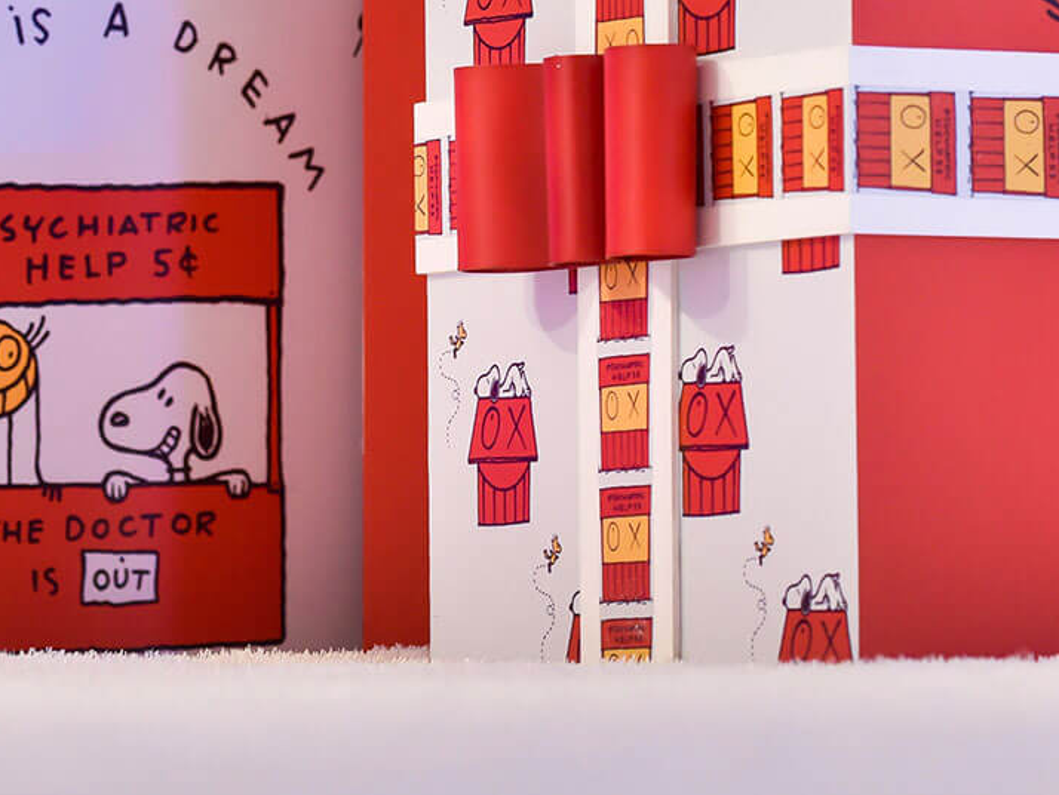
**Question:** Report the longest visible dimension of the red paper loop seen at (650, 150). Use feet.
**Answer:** About 0.4 feet

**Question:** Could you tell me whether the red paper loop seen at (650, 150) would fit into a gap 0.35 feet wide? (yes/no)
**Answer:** Yes

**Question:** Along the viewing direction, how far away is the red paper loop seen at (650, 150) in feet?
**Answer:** About 7.4 feet

